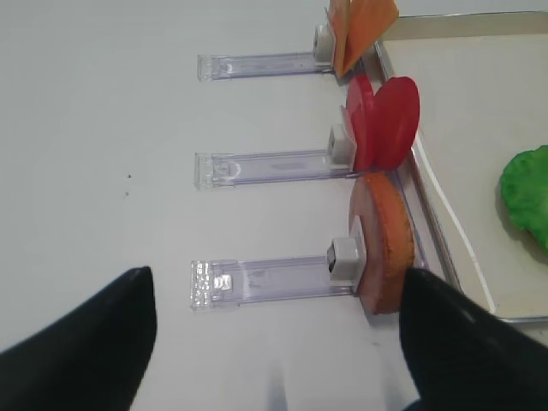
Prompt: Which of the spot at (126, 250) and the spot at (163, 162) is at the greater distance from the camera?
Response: The spot at (163, 162)

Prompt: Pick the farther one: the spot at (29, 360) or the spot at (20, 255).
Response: The spot at (20, 255)

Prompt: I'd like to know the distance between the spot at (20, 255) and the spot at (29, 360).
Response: 321 millimeters

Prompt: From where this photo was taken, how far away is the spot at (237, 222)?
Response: 364 millimeters

